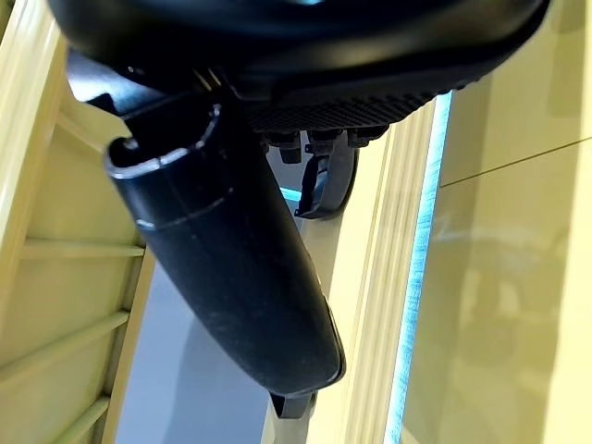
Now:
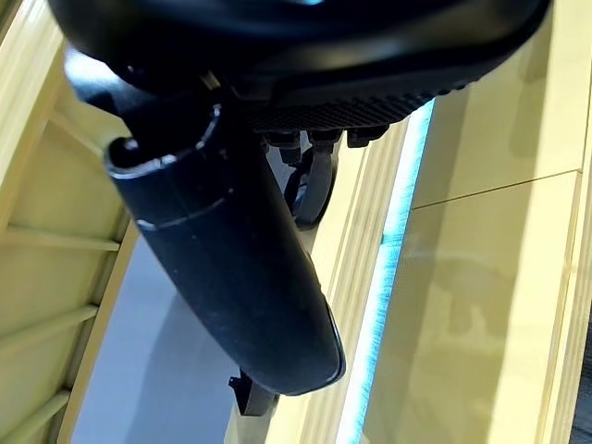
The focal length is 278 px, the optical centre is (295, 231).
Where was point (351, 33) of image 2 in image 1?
on the gripper
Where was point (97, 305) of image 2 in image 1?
[128, 311]
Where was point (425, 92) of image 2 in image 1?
on the gripper
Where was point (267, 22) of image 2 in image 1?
on the gripper
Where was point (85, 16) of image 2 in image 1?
on the gripper
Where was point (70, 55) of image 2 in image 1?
on the gripper
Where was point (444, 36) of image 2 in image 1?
on the gripper
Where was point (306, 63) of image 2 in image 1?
on the gripper
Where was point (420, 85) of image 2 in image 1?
on the gripper
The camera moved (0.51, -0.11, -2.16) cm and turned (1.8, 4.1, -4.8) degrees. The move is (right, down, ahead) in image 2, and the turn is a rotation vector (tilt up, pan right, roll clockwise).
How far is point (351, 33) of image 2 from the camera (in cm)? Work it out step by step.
In image 1: it moves with the camera, so can't triangulate
Depth by eye ≈ 4.3 cm
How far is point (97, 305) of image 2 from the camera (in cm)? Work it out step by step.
In image 1: (128, 311)
Lens distortion: small
Corrected for the turn = (128, 311) rotated by (-1.8, -4.1, 4.8) degrees = (91, 309)
Parallax in x = 91 - 97 = -6 px, too small to triangulate
Depth by eye ≈ 45.3 cm
